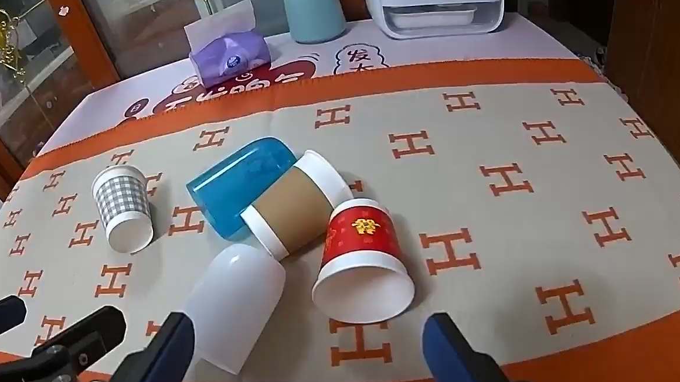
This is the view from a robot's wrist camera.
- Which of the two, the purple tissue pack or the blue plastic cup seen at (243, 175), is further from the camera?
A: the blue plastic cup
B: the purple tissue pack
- B
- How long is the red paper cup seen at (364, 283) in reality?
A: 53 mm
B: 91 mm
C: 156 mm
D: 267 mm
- B
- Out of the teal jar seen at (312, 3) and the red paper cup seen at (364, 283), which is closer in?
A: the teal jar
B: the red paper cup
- B
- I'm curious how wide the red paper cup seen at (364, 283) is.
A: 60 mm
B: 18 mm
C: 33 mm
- A
